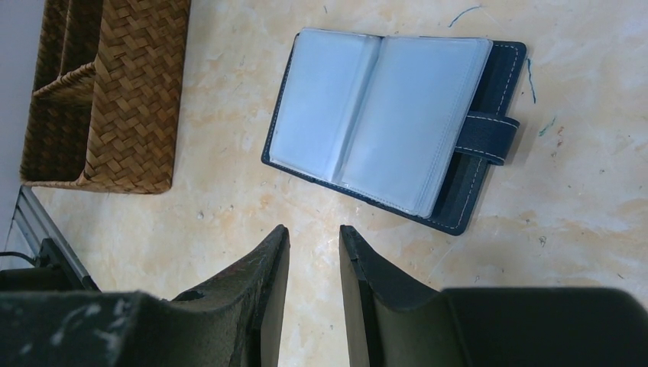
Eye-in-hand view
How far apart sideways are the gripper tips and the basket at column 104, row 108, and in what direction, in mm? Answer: 188 millimetres left, more or less.
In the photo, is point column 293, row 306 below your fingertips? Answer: Yes.
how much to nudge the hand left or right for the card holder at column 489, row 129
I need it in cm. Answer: Estimate: 8.3 centimetres right.
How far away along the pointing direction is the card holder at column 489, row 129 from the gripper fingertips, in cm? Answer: Something like 4.1 centimetres.
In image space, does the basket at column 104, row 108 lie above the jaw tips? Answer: Yes.
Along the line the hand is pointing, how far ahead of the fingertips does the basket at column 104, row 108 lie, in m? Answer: Estimated 0.156 metres.
